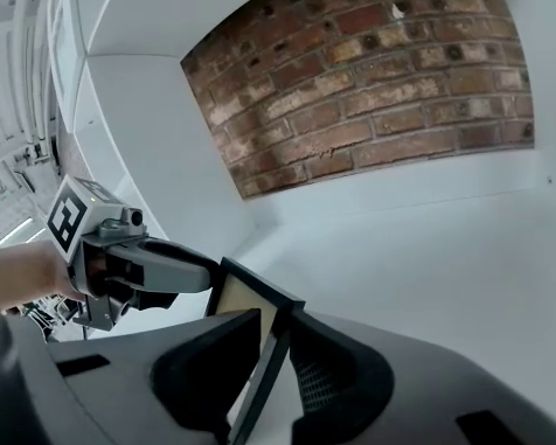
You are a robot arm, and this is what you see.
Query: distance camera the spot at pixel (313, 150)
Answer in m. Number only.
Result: 0.421
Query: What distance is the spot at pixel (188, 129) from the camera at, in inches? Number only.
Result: 13.6
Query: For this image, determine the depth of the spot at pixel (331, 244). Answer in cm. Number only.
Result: 31.1
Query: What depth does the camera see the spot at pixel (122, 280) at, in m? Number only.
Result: 0.132
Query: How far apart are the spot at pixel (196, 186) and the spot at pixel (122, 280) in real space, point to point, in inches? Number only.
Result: 10.3
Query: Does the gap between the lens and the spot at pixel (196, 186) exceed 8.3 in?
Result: yes
